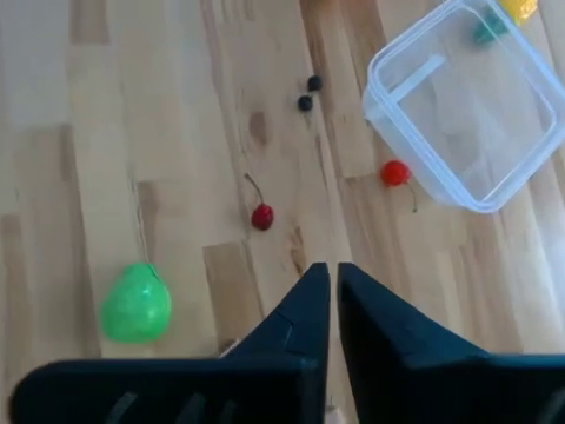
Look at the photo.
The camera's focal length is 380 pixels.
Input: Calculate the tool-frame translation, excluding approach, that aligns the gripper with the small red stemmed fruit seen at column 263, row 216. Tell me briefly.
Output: The gripper should go 0.041 metres left and 0.065 metres down.
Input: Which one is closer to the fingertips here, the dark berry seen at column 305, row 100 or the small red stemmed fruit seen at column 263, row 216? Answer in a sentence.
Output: Comparing distances from the fingertips to the dark berry seen at column 305, row 100 and to the small red stemmed fruit seen at column 263, row 216, the shorter one belongs to the small red stemmed fruit.
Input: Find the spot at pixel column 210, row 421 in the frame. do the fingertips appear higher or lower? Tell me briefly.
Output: The fingertips are higher in the frame.
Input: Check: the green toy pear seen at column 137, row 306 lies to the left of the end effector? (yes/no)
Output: yes
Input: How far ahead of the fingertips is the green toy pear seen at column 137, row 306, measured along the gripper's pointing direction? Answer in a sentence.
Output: To be level with the green toy pear seen at column 137, row 306, the gripper must still advance 0.129 metres.
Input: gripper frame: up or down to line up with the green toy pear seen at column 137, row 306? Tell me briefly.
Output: You'd move down.
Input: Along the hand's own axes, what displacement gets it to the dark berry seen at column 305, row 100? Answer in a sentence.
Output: The gripper should go 0.003 metres left, 0.029 metres up and 0.287 metres forward.
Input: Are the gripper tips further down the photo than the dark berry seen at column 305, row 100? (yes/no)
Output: Yes.
